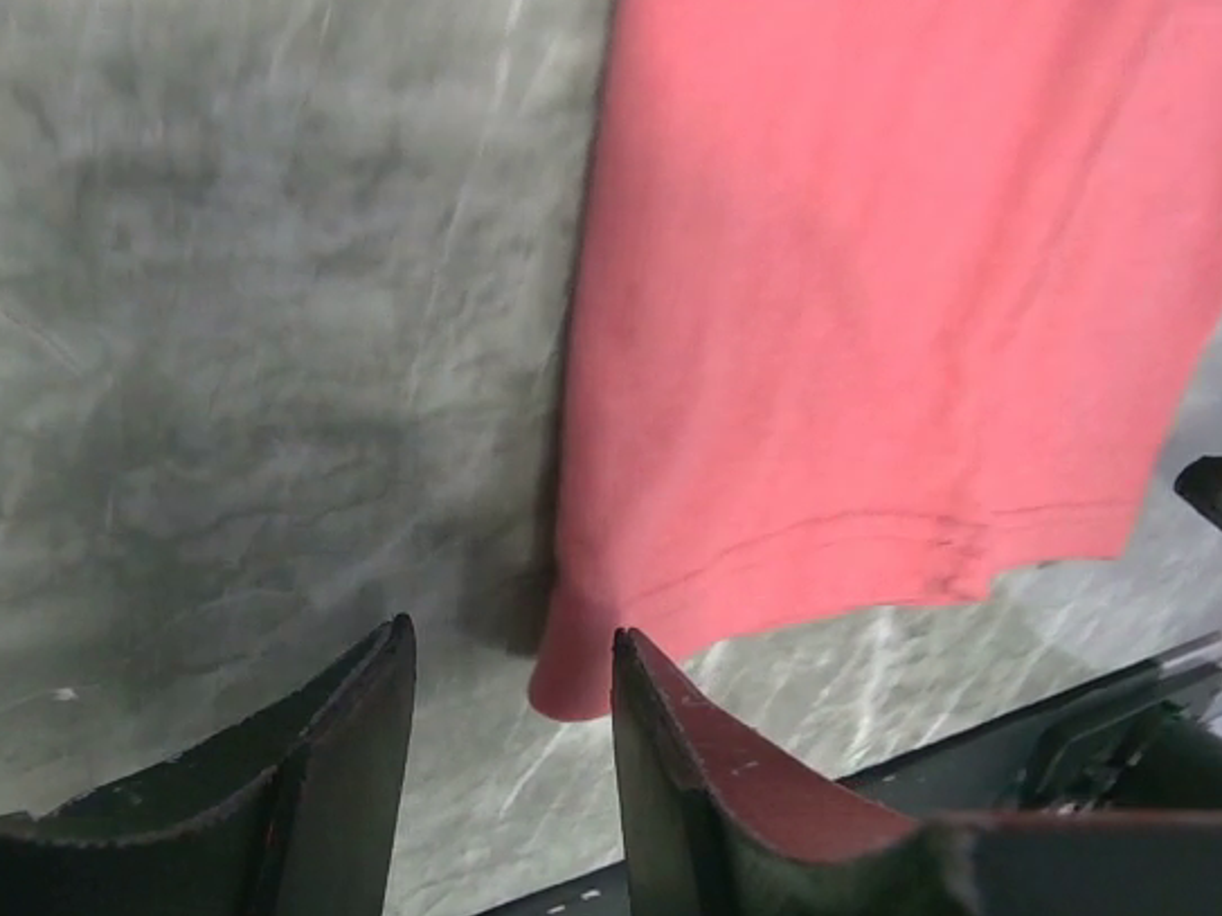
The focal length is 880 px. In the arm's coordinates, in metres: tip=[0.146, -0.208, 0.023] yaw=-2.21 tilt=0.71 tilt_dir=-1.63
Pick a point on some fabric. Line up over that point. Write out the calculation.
Fabric: at (917, 246)
Going straight down, the gripper lands at: (462, 600)
Gap right in the picture ≈ 0.111 m
Gap up in the picture ≈ 0.052 m
Picture right, in the arm's axes = (cos(yaw), sin(yaw)) = (cos(-2.21), sin(-2.21)) = (-0.597, -0.803)
Picture up, in the arm's axes = (-sin(yaw), cos(yaw)) = (0.803, -0.597)
Move = gap right × picture right + gap up × picture up = 0.111 × (-0.597, -0.803) + 0.052 × (0.803, -0.597) = (-0.025, -0.120) m
Goal = tip + move = (0.146, -0.208) + (-0.025, -0.120) = (0.121, -0.328) m
Length of the move = √((-0.025)² + (-0.120)²) = 0.123 m
Already lined up (within 0.02 m)? 0.123 ≥ 0.02, so no
